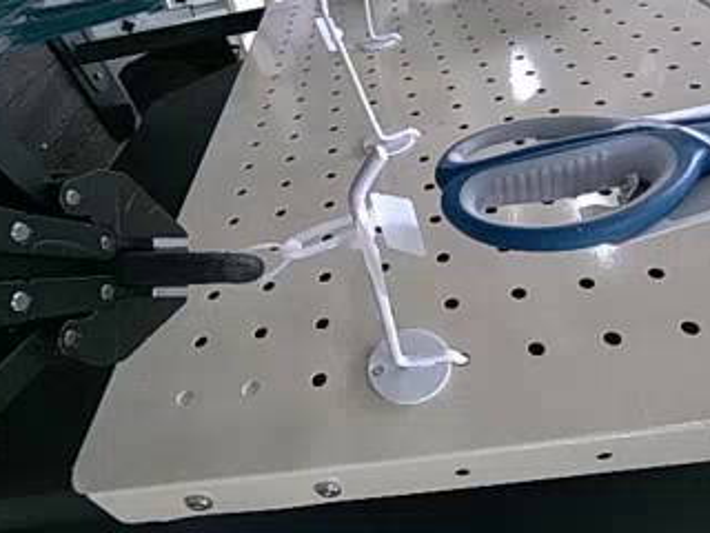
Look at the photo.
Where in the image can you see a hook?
[384, 298]
